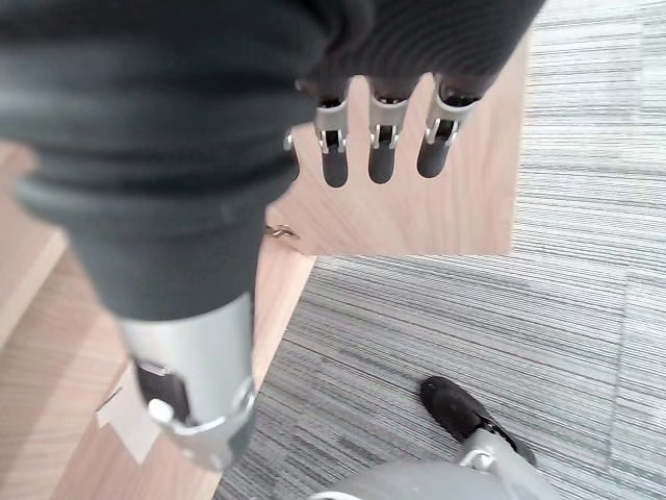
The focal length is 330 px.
[INFO] depth reading for the point at (259, 210): 6.3 centimetres.
[INFO] measured depth of the point at (259, 483): 59.3 centimetres.
[INFO] farther item, the point at (569, 343) vs the point at (388, 320): The point at (388, 320).
[INFO] the point at (259, 210)–the point at (388, 320) distance: 60.7 centimetres.
[INFO] the point at (382, 398) range from camera: 58.1 centimetres.
[INFO] depth reading for the point at (650, 438): 43.2 centimetres.
[INFO] the point at (239, 175) depth estimate: 5.6 centimetres.
